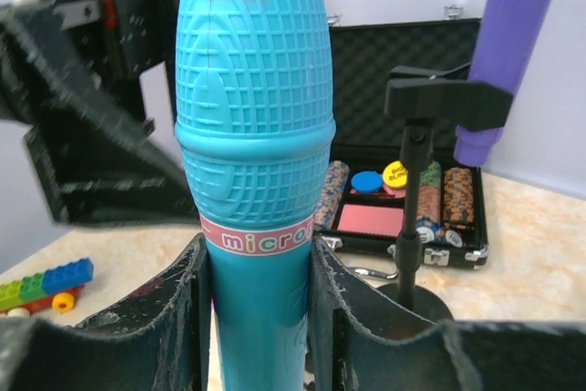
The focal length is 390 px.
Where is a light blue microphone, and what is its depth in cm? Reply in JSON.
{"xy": [254, 69], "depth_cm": 9.0}
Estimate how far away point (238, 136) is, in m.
0.095
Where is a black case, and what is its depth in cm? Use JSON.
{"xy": [433, 46], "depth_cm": 59.1}
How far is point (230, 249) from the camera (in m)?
0.113
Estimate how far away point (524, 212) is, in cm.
56.4
